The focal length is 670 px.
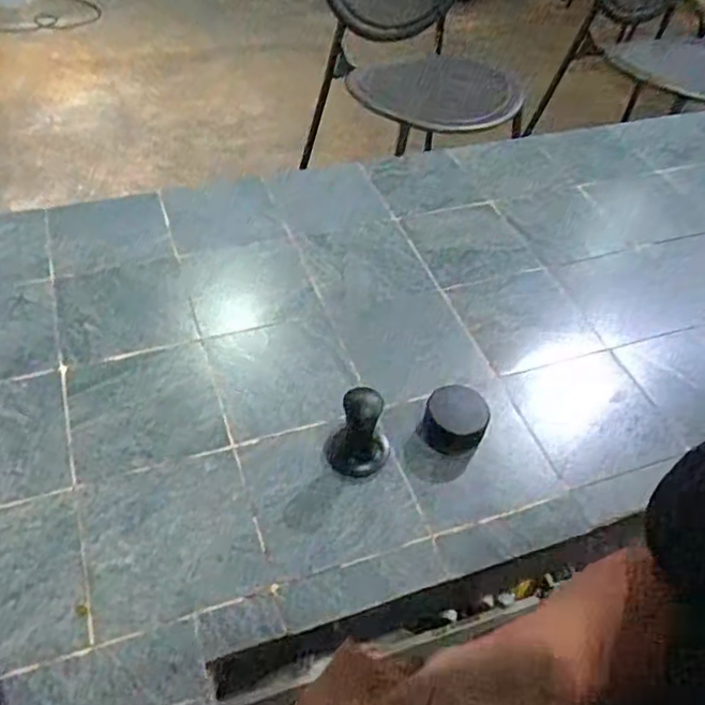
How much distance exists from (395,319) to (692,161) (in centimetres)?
64.4

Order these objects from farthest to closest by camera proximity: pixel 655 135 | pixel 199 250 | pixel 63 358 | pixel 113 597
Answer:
pixel 655 135 → pixel 199 250 → pixel 63 358 → pixel 113 597

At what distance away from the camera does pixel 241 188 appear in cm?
97.8

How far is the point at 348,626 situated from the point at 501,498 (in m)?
0.191

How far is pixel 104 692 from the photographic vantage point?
51.1 centimetres

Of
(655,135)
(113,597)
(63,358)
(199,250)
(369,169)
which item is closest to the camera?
(113,597)

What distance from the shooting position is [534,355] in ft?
2.584

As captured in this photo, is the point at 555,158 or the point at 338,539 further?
the point at 555,158

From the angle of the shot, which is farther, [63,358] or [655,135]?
[655,135]

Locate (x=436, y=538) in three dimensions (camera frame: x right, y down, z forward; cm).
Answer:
(7.7, 17.1, 61.7)

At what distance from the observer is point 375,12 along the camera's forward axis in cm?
180.7

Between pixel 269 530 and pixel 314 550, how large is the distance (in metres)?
0.045

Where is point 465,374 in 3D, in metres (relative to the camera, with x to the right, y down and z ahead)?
(0.127, 0.025, 0.752)

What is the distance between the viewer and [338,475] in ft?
2.158

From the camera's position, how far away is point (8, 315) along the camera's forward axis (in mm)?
772

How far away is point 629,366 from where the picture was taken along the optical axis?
2.597 feet

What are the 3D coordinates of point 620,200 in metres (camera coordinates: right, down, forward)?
(0.430, -0.243, 1.074)

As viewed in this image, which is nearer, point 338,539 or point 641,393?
point 338,539

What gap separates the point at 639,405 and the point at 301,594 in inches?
16.90

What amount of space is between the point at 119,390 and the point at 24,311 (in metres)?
0.177

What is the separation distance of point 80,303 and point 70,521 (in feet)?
0.931

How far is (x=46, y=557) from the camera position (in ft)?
1.901

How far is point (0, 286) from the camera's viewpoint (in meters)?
0.803
